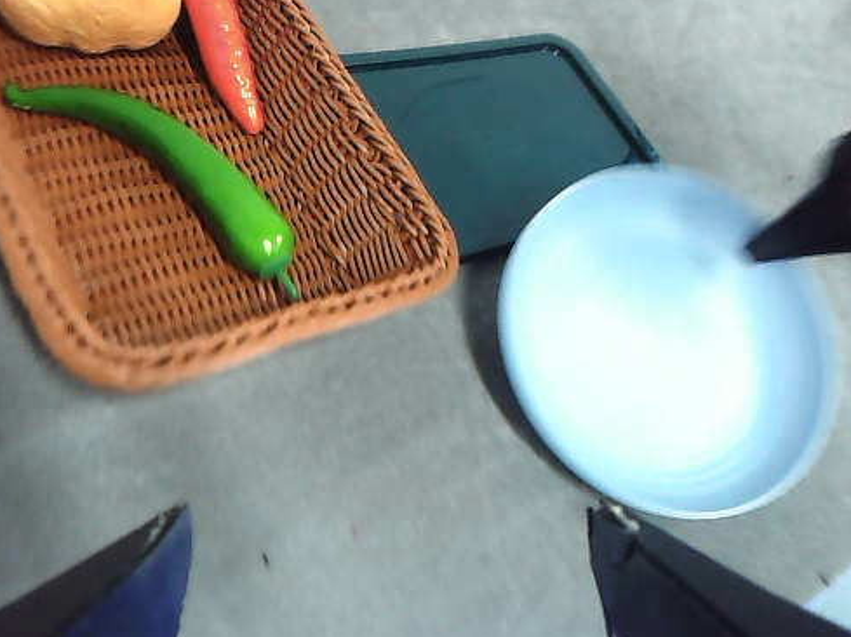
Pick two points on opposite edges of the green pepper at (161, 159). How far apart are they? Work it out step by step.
Real size: about 14.4 cm
Edges: (57, 85), (293, 252)
Apparent size = sqrt((293 - 57)^2 + (252 - 85)^2) = 289 px
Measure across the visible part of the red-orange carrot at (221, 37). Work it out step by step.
Real size: about 2.5 cm
Edges: (198, 45), (243, 30)
Apparent size = sqrt((243 - 198)^2 + (45 - 30)^2) = 47 px
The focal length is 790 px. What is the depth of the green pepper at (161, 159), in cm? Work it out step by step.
Depth = focal length * real size / apparent size = 790 * 14.4 / 289 = 39.4 cm
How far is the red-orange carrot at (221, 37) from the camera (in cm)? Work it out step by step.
Depth = focal length * real size / apparent size = 790 * 2.5 / 47 = 42.0 cm
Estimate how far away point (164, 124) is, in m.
0.386
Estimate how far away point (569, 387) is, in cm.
44.8
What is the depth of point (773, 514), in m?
0.463
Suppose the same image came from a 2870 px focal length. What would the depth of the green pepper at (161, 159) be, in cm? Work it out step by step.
Depth = focal length * real size / apparent size = 2870 * 14.4 / 289 = 143.0 cm
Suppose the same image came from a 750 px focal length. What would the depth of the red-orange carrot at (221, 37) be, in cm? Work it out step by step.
Depth = focal length * real size / apparent size = 750 * 2.5 / 47 = 39.9 cm
